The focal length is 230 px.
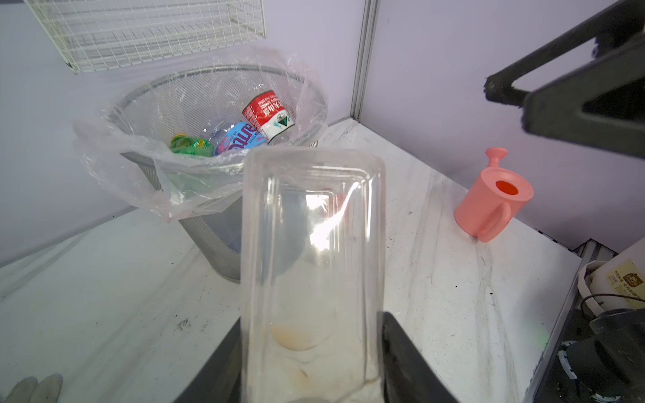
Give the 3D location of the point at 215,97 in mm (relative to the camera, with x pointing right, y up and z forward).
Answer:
(-172, 160, 386)

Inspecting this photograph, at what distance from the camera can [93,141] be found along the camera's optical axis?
0.212 metres

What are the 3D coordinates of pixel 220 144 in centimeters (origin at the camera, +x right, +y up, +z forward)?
(-14.7, 7.6, 34.6)

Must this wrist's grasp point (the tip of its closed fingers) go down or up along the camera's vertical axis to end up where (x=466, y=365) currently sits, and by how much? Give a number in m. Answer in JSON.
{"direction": "down", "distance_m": 0.193}

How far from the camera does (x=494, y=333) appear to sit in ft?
1.256

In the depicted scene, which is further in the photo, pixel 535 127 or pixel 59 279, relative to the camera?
pixel 59 279

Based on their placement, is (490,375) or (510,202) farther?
(510,202)

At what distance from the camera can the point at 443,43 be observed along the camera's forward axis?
0.580 m

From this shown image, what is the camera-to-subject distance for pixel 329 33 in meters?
0.648

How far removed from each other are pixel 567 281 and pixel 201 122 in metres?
0.750

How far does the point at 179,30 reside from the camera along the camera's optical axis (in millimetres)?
429

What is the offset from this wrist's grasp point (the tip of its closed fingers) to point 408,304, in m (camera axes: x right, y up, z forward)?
(0.167, -0.130, 0.316)

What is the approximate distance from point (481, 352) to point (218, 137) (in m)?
0.527

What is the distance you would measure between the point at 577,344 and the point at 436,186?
1.212ft

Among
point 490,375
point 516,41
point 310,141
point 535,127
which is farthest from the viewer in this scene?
point 516,41

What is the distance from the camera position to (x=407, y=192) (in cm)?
60.1

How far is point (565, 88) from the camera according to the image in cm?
8.4

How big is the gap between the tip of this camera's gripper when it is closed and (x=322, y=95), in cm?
28.4

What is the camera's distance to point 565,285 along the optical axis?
0.444 meters

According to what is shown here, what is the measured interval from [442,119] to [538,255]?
0.387m

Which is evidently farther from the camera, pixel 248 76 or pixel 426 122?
pixel 426 122

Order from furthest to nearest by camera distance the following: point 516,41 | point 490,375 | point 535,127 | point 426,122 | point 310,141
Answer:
1. point 426,122
2. point 516,41
3. point 490,375
4. point 310,141
5. point 535,127

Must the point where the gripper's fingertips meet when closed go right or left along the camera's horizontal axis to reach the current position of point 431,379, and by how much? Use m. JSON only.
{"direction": "right", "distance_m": 0.033}

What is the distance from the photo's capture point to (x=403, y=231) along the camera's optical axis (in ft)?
1.695

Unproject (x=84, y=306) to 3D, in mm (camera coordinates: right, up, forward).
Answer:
(-401, -175, 391)

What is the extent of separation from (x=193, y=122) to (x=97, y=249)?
33.8cm

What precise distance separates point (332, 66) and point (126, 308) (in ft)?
2.486
